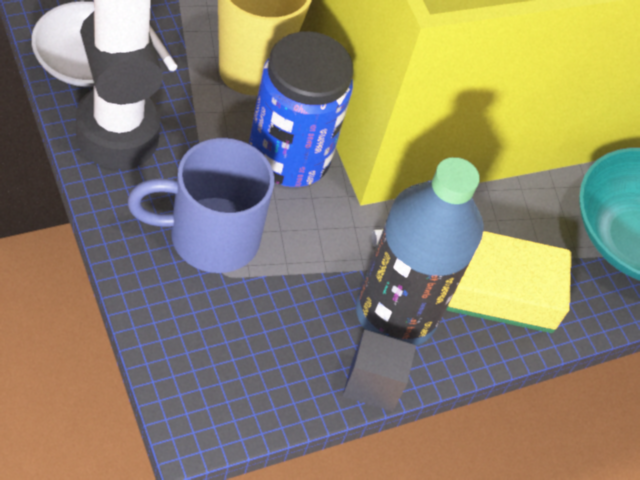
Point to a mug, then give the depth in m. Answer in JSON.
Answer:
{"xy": [219, 189], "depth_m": 0.979}

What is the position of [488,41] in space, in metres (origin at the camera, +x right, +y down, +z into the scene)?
(0.125, -0.147, 0.874)

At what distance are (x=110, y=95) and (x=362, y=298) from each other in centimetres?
25.3

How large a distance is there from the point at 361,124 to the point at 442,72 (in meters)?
0.111

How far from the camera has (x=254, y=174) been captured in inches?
37.19

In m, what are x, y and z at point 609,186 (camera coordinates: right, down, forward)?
(0.259, -0.048, 1.053)

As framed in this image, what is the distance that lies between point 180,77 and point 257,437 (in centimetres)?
35.3

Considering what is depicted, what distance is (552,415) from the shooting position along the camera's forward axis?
6.416 ft

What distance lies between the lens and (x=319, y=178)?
1014 millimetres

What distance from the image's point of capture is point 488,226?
1.026 m

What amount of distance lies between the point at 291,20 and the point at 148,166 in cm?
17.2

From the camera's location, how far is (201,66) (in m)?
1.071

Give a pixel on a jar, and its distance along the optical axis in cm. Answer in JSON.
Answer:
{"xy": [302, 106], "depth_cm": 92.4}

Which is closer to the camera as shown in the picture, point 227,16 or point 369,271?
point 369,271

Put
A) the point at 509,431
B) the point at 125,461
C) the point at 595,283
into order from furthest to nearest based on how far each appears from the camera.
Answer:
the point at 509,431 > the point at 125,461 > the point at 595,283

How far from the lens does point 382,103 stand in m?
0.927

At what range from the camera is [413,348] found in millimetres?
889

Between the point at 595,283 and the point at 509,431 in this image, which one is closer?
the point at 595,283

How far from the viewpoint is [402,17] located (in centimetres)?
86.1
